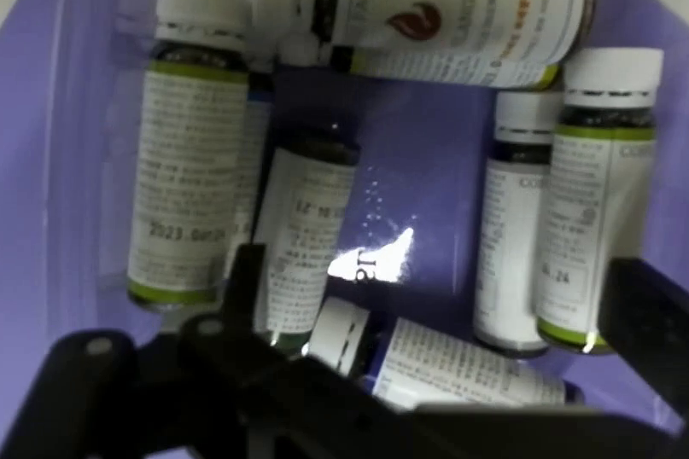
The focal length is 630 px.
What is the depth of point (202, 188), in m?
0.15
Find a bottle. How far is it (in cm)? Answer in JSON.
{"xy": [604, 142], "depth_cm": 15.6}
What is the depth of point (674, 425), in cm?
20.6
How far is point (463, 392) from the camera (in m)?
0.17
